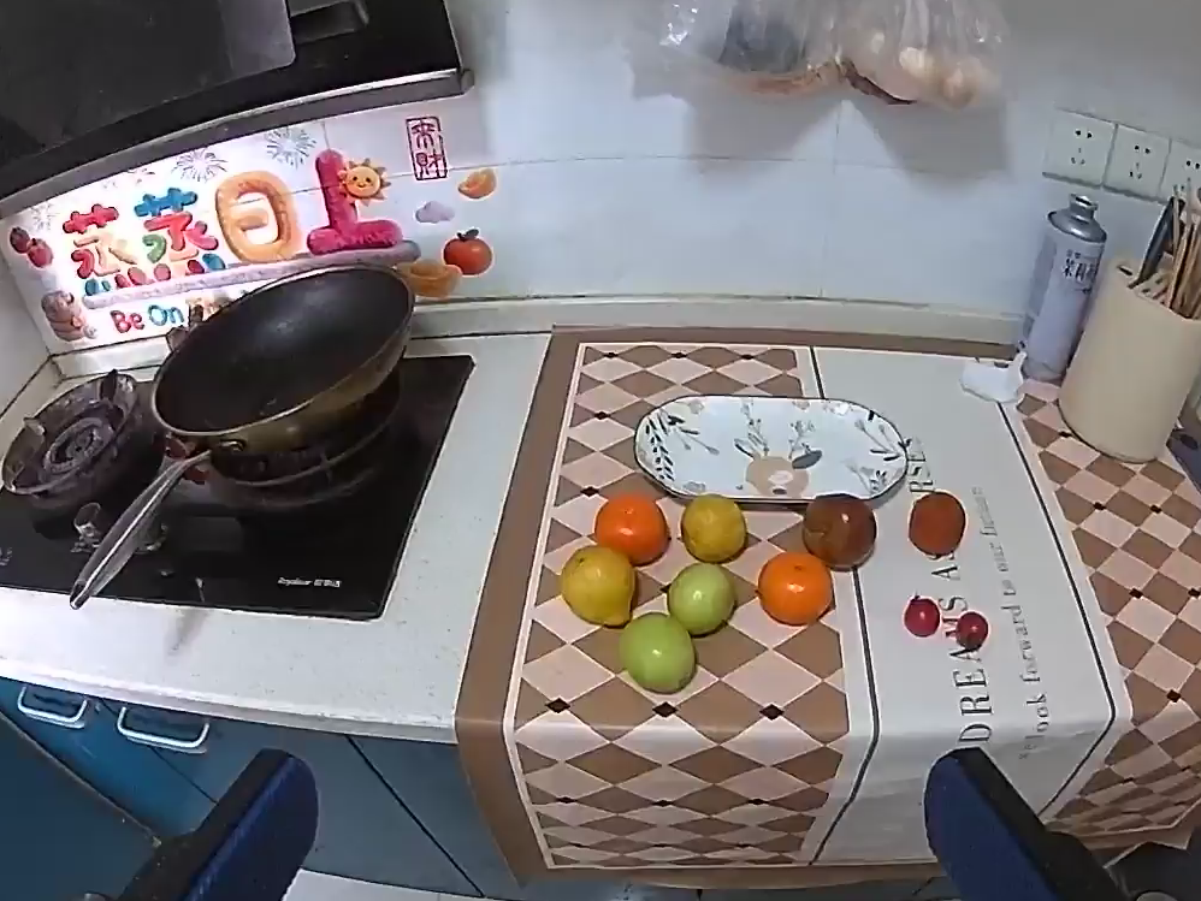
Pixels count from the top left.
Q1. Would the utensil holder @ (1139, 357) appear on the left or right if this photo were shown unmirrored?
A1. right

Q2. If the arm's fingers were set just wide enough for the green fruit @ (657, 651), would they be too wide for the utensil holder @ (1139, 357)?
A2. no

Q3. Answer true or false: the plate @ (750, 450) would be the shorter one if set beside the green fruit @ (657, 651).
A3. false

